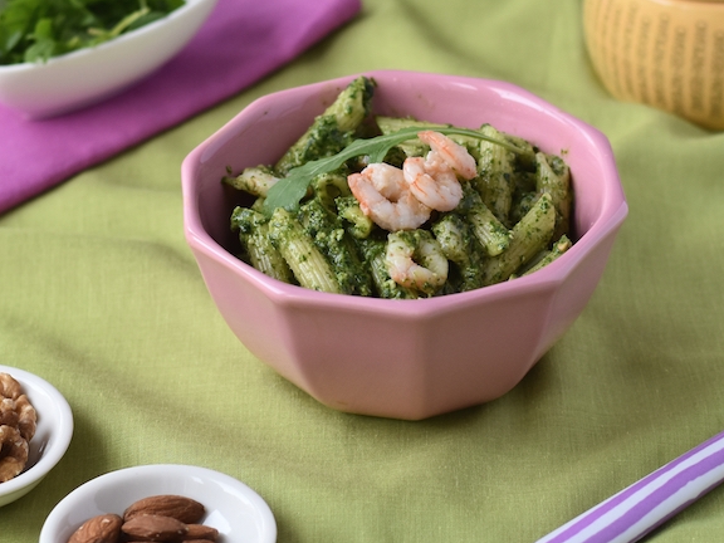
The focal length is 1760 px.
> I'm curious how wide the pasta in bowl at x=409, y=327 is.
0.143 meters
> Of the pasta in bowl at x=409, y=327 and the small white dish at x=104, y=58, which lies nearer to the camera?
The pasta in bowl
